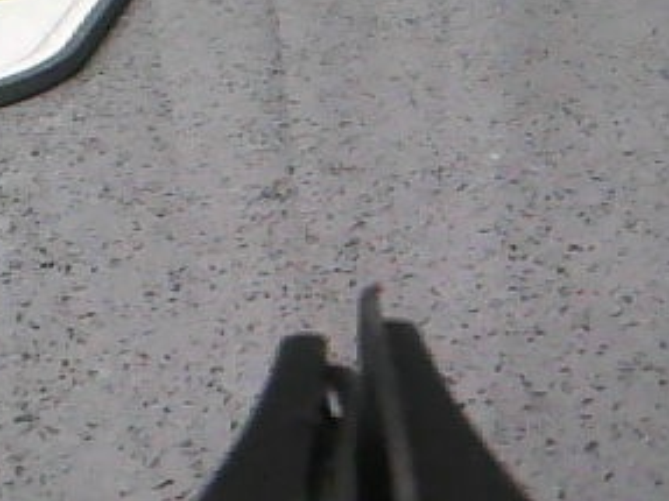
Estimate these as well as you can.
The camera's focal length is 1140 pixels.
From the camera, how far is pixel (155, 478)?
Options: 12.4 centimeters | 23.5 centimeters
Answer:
23.5 centimeters
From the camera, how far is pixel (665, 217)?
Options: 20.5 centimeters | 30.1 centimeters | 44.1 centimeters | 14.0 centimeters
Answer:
30.1 centimeters
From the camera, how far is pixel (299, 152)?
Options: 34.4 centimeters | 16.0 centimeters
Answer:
34.4 centimeters
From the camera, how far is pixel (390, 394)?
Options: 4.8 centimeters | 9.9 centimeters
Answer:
9.9 centimeters
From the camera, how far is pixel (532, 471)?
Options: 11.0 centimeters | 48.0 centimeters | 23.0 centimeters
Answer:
23.0 centimeters
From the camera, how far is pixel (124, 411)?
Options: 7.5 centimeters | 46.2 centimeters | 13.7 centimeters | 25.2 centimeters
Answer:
25.2 centimeters
